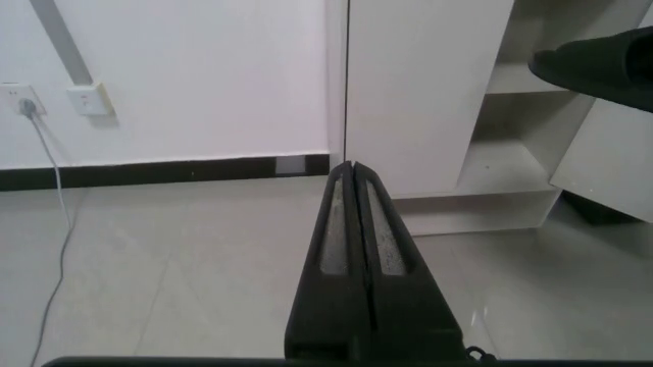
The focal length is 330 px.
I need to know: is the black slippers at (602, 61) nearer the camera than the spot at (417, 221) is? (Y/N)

Y

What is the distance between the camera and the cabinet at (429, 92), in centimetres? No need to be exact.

I'd say 48 centimetres.

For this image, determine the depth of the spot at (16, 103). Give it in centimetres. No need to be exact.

Around 66 centimetres.

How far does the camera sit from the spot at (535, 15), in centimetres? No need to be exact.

That's 64 centimetres.

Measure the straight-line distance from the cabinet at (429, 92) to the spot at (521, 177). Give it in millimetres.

312 millimetres or so.

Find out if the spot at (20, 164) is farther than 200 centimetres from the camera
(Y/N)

N

